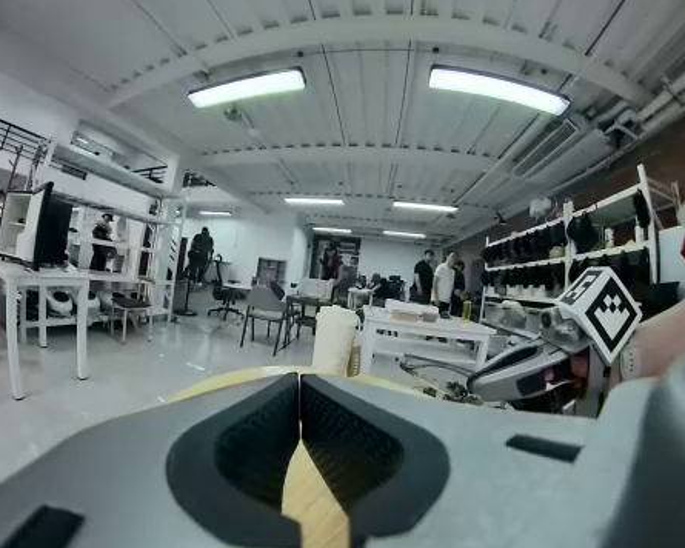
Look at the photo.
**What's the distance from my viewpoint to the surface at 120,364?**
approx. 132 centimeters

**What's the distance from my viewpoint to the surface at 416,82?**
approx. 186 centimeters

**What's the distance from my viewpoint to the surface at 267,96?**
approx. 211 centimeters

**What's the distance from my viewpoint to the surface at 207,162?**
approx. 336 centimeters

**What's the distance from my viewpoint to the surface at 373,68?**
approx. 174 centimeters

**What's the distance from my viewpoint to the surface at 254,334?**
approx. 305 centimeters

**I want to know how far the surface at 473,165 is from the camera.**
approx. 305 centimeters

